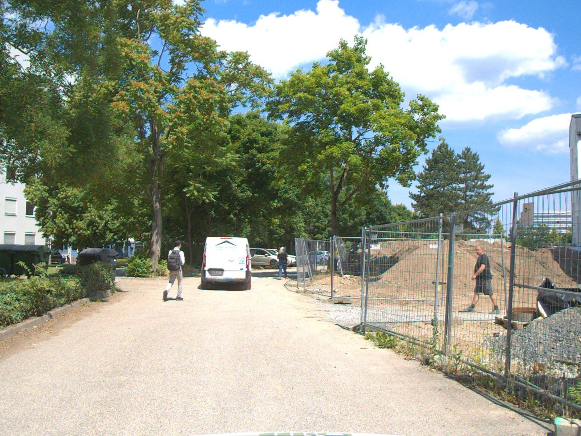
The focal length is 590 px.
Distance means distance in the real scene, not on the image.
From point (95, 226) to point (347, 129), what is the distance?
22.0 m

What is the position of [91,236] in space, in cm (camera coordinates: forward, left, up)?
(4200, 1436, -127)

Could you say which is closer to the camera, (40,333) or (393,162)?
(40,333)

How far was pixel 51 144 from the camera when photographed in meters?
11.2

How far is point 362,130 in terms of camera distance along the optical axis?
112 ft

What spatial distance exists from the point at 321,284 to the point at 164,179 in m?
11.5

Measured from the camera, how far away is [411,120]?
2898 centimetres

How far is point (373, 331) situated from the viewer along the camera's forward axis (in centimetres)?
1160

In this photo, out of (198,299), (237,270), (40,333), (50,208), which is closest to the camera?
(40,333)

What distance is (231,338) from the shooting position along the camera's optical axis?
33.3ft

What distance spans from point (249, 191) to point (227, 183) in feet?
8.42

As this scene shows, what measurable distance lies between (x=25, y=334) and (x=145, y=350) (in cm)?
242

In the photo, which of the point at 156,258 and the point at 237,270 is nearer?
the point at 237,270

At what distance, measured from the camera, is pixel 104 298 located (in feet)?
56.6

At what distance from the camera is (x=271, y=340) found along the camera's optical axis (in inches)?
391

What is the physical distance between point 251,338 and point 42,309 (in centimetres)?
410

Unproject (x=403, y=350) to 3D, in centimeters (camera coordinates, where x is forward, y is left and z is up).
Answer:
(901, -172, -192)

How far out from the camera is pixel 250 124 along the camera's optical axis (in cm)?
4218

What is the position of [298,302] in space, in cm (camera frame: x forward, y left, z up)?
(1805, -23, -247)

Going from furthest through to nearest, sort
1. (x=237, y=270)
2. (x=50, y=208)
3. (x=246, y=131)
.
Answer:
(x=50, y=208) → (x=246, y=131) → (x=237, y=270)

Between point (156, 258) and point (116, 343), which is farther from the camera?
point (156, 258)

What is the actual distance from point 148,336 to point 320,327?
3.80 metres

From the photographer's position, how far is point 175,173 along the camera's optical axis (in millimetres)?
32603
